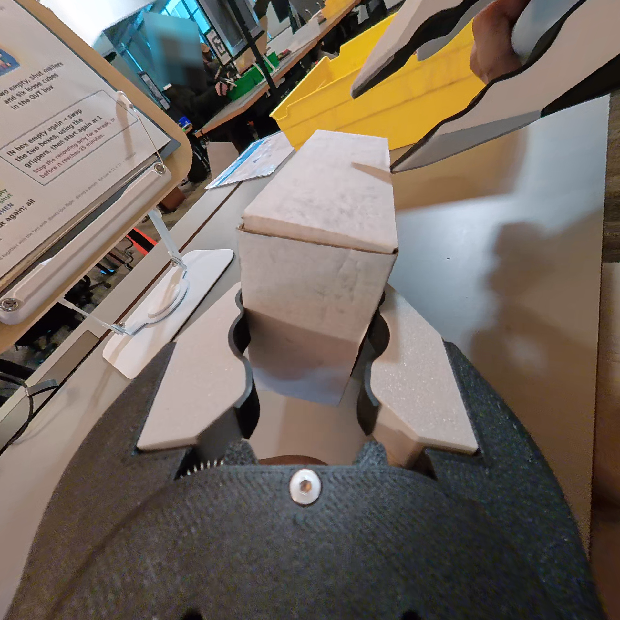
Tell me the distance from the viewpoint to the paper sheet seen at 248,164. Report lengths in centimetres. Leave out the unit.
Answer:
67.6
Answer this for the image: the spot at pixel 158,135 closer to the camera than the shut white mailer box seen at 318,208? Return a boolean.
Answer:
False
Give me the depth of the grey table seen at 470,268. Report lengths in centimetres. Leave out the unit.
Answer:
19.7
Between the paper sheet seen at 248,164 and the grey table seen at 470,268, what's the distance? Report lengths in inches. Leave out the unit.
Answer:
25.8
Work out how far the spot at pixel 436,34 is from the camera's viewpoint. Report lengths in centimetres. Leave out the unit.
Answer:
12.2
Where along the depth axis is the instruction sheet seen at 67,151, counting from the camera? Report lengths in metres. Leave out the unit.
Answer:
0.257
